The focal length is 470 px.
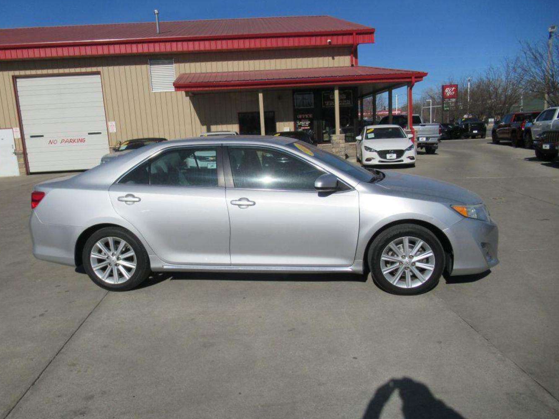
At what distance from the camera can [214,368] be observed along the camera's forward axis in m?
3.42

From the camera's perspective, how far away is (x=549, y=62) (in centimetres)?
3105

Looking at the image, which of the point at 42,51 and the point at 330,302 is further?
the point at 42,51

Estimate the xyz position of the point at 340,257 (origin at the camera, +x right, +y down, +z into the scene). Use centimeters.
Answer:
(59, 47, 462)

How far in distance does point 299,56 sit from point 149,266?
18001 millimetres

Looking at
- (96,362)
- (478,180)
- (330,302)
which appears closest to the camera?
(96,362)

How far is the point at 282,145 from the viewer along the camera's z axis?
15.9ft

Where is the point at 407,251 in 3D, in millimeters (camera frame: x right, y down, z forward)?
(1232, 408, 4563)

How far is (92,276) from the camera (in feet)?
16.3

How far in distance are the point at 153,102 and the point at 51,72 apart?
4257mm

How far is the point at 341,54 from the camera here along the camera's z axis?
21.4 metres

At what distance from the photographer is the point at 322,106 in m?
21.8

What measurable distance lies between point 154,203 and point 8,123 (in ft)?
60.8

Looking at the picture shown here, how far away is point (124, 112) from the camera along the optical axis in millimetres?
20236

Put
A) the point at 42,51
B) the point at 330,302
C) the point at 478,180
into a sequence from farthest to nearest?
the point at 42,51 → the point at 478,180 → the point at 330,302

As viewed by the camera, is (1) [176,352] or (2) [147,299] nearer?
(1) [176,352]

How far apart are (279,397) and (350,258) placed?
1860 millimetres

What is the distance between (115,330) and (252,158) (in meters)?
2.09

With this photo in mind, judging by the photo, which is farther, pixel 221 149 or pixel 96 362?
pixel 221 149

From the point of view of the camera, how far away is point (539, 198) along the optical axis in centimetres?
988

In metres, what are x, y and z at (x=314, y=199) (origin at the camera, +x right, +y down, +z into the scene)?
(0.34, -0.10, 4.59)

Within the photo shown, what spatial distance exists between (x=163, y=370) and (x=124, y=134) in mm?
18481

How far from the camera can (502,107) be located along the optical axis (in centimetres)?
5466
